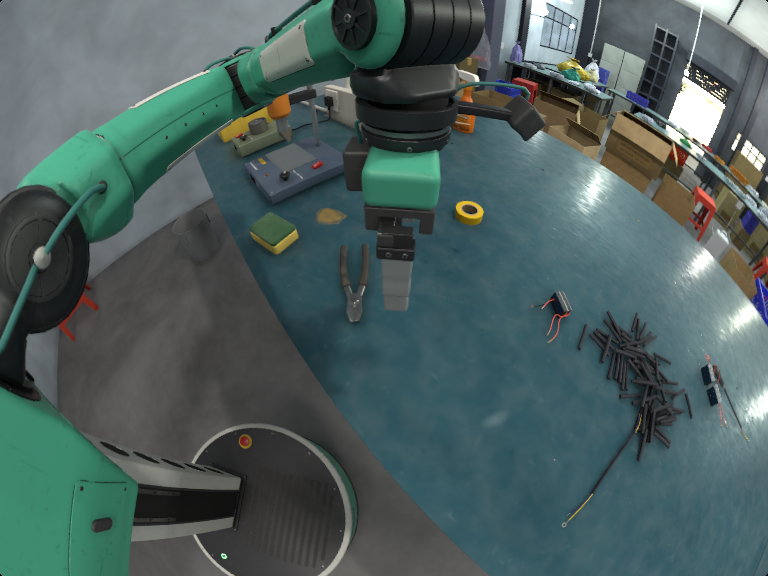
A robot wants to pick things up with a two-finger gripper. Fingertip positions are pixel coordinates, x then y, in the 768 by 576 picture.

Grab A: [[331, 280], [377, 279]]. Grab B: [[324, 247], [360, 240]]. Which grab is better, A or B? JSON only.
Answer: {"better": "A", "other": "misses"}

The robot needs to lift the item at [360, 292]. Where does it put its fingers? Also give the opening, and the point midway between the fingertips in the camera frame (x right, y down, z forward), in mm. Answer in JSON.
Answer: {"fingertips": [[335, 283], [374, 280]], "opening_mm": 67, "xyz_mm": [-51, -10, 500]}

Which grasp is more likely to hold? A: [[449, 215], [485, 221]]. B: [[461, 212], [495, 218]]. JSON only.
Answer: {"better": "A", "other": "finger_hits_object"}

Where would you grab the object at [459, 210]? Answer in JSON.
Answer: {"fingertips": [[451, 210], [486, 219]]}

